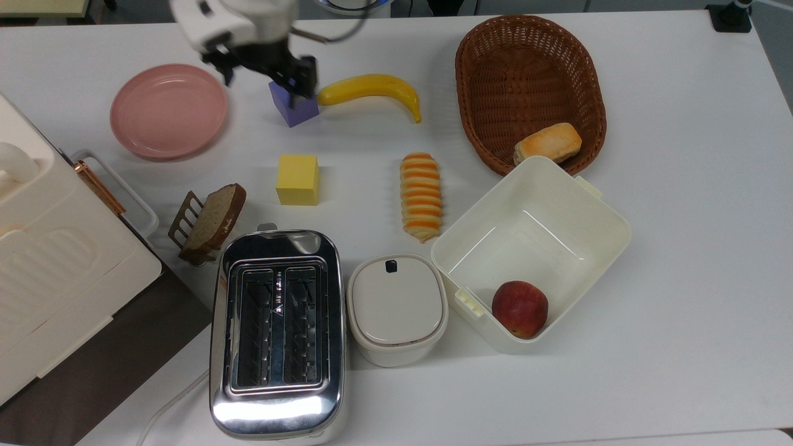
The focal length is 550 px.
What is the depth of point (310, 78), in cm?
70.4
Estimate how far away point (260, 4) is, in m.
0.56
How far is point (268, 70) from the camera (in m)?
0.69
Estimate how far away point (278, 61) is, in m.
0.67
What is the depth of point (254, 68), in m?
0.71
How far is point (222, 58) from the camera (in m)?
0.73
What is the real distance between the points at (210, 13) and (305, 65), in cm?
14.3
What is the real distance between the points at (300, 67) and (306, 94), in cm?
4.6
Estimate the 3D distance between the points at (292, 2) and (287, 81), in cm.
14.7
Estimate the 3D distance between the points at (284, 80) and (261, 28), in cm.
12.9
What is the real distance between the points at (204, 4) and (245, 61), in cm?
9.1
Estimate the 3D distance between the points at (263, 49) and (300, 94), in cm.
11.9
